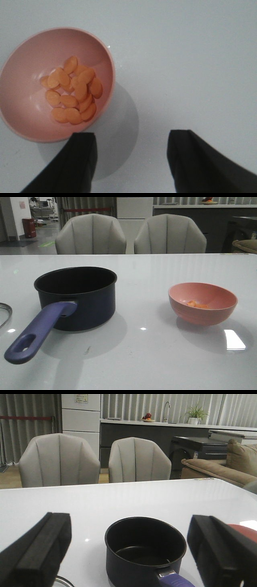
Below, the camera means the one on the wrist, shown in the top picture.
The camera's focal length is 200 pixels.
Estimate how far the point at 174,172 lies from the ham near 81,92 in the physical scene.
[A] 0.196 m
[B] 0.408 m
A
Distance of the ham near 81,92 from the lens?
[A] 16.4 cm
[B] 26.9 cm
B
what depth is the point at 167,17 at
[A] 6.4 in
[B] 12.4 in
B
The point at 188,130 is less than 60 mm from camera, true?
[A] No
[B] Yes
A
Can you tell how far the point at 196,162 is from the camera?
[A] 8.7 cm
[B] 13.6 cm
A
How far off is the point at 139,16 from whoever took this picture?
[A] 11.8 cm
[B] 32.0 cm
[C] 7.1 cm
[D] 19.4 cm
B
